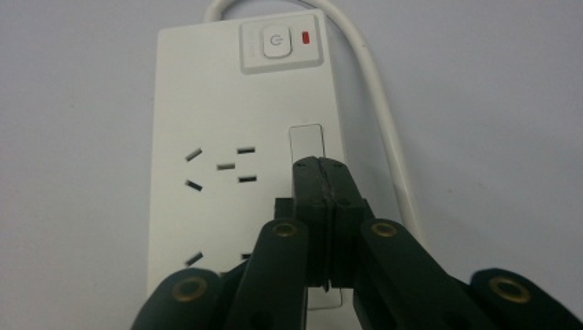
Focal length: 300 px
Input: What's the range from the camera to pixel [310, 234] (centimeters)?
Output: 7.7 centimeters.
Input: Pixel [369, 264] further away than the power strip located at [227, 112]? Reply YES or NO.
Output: NO.
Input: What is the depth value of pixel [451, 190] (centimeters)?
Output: 14.2 centimeters.
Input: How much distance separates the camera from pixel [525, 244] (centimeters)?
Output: 13.3 centimeters.
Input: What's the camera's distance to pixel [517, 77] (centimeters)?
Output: 15.4 centimeters.
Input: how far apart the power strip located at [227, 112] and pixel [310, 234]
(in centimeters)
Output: 7.9 centimeters.
